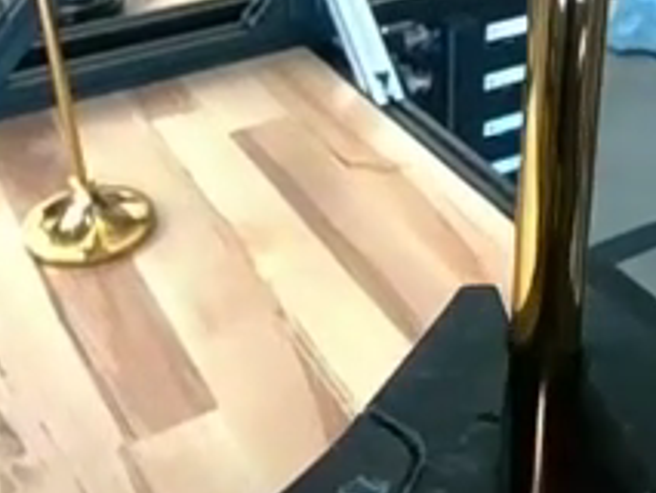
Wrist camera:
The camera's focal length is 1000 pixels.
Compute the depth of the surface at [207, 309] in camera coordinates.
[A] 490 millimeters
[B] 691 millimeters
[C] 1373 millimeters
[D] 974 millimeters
[A] 490 millimeters
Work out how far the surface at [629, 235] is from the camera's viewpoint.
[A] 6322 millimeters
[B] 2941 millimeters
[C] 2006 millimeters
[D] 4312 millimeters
[C] 2006 millimeters
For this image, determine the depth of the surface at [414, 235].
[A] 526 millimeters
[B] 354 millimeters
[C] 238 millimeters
[A] 526 millimeters
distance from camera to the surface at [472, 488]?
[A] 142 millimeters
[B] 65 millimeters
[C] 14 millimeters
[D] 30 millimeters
[B] 65 millimeters
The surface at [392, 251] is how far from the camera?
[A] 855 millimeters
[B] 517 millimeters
[B] 517 millimeters
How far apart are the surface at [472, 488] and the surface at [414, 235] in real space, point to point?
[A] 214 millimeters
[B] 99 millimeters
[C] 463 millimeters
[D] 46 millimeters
[C] 463 millimeters
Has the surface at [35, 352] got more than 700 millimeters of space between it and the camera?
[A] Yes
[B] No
[B] No
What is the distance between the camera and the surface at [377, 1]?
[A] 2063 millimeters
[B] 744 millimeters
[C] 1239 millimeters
[B] 744 millimeters
